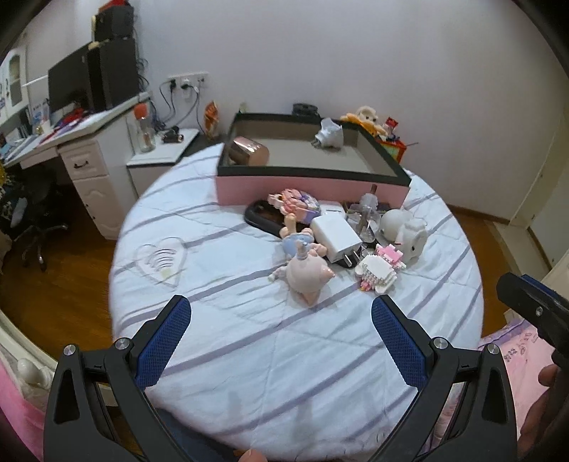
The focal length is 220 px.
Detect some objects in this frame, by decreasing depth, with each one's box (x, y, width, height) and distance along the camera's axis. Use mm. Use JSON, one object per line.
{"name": "clear bottle with orange cap", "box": [133, 103, 23, 50], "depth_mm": 866}
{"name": "pink and black box", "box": [216, 113, 195, 95], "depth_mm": 271}
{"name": "colorful pink toy", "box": [267, 189, 54, 36], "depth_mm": 248}
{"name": "white power adapter", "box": [310, 213, 52, 50], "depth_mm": 234}
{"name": "white animal figurine", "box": [379, 209, 50, 55], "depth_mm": 229}
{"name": "colorful pink toy", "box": [375, 244, 31, 26], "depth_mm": 215}
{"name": "white animal figurine", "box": [269, 241, 66, 65], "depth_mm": 190}

